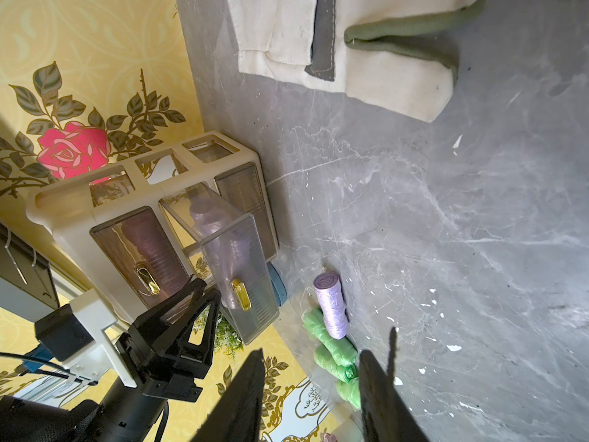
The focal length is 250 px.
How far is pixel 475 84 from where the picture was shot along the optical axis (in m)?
0.135

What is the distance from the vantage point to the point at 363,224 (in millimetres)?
262

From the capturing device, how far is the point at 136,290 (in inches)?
13.91

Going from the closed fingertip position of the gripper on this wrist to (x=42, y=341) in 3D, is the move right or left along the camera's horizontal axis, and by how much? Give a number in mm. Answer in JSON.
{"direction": "left", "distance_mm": 191}

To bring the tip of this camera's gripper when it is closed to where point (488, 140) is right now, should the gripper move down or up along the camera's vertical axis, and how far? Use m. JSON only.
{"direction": "up", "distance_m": 0.095}

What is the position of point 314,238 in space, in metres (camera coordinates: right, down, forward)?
(0.031, 0.025, 0.364)

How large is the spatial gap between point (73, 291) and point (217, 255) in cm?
58.9

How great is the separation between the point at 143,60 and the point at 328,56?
16.43 inches

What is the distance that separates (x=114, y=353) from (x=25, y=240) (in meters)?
0.482

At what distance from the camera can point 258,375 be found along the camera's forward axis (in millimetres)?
91

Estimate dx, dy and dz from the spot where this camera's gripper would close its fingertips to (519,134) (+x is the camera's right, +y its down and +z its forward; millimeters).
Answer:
(116, -94, 34)

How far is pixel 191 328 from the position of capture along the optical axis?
26.2 centimetres

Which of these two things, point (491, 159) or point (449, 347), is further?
point (449, 347)

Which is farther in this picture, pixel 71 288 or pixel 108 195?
pixel 71 288

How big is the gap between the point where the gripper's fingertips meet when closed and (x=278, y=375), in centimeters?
91.9

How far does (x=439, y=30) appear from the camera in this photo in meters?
0.128

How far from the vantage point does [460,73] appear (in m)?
0.139

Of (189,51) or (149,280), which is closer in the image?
(149,280)

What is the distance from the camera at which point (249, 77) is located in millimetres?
321

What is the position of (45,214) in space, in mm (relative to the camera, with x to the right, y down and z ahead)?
(-291, -6, 305)

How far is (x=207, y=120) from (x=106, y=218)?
29.6cm

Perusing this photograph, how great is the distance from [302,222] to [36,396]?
3.327 feet

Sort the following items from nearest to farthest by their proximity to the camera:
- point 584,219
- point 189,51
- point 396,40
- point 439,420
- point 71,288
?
point 584,219 < point 396,40 < point 439,420 < point 189,51 < point 71,288

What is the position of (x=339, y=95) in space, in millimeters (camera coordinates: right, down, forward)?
(40, -102, 215)

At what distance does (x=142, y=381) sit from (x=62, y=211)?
21.3 centimetres

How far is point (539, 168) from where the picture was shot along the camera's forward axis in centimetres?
12.7

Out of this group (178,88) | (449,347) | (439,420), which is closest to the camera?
(449,347)
